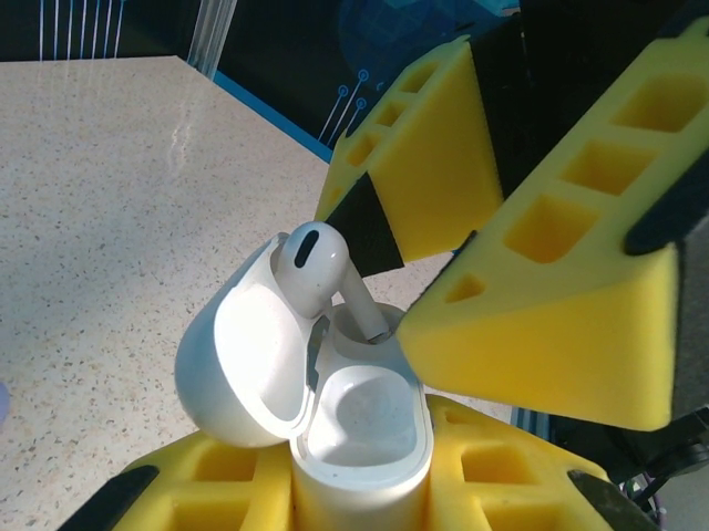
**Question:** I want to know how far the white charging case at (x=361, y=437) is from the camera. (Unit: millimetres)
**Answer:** Seen from the camera, the white charging case at (x=361, y=437) lies at a depth of 68 mm.

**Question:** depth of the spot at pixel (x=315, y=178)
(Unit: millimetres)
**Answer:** The estimated depth of the spot at pixel (x=315, y=178) from the camera is 643 mm.

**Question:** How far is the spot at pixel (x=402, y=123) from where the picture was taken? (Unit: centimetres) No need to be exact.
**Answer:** Looking through the camera, the spot at pixel (x=402, y=123) is about 11 cm away.

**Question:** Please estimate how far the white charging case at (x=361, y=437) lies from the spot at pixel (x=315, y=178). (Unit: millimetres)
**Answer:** The spot at pixel (x=315, y=178) lies at a distance from the white charging case at (x=361, y=437) of about 598 mm.

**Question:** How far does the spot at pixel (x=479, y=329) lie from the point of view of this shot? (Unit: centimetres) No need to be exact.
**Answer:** From the viewpoint of this photo, the spot at pixel (x=479, y=329) is 6 cm away.

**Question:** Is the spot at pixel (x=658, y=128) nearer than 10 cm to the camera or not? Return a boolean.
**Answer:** true

